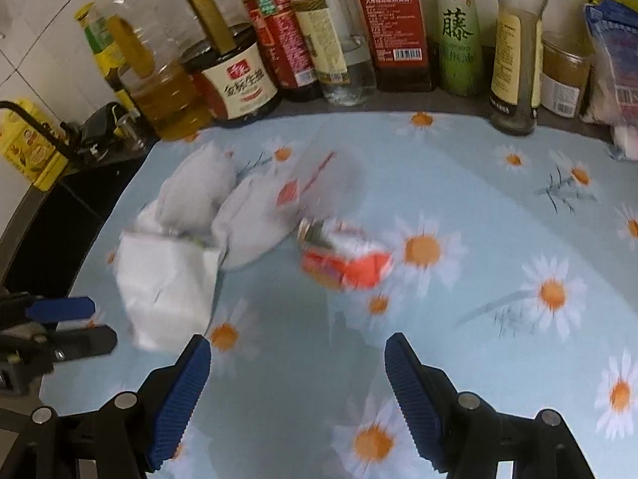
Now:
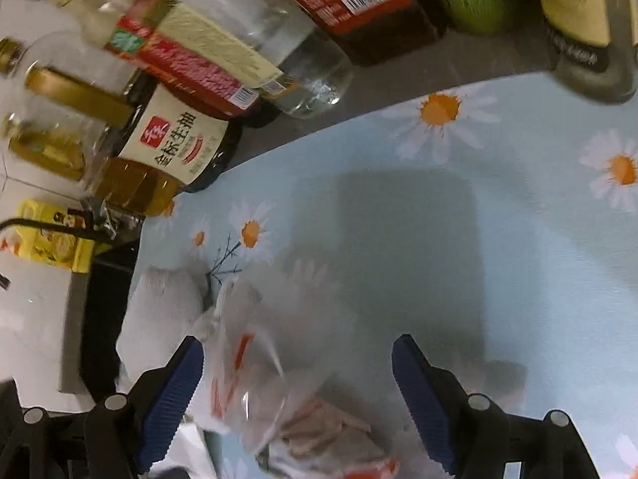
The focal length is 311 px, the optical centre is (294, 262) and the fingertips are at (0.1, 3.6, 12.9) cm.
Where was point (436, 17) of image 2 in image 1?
[433, 79]
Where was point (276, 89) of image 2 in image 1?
[337, 78]
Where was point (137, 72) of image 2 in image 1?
[242, 27]
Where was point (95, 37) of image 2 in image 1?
out of view
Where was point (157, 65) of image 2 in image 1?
[271, 30]
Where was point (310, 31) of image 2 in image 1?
[367, 58]
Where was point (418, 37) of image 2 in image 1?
[418, 87]
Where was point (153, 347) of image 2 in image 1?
[203, 191]
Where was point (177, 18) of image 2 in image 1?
[319, 14]
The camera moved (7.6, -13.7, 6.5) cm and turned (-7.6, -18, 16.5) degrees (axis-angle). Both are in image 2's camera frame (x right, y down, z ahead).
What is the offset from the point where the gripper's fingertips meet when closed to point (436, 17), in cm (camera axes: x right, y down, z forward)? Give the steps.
In image 1: (433, 79)
Lens distortion: too large to triangulate
Depth by eye ≈ 13.2 cm
Right of the camera ≈ 8.8 cm
Down from the camera ≈ -15.2 cm
From the fingertips = (right, down, depth) − fingertips = (8.8, -15.2, 13.2) − (0.1, 3.6, 12.9) = (8.7, -18.8, 0.3) cm
Would the fingertips close on that exact spot? no
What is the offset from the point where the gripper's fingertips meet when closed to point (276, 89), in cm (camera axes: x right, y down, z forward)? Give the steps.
In image 1: (337, 78)
Lens distortion: too large to triangulate
Depth by eye ≈ 17.3 cm
Right of the camera ≈ -1.2 cm
Down from the camera ≈ -10.9 cm
From the fingertips = (right, down, depth) − fingertips = (-1.2, -10.9, 17.3) − (0.1, 3.6, 12.9) = (-1.3, -14.5, 4.4) cm
Would the fingertips close on that exact spot? no
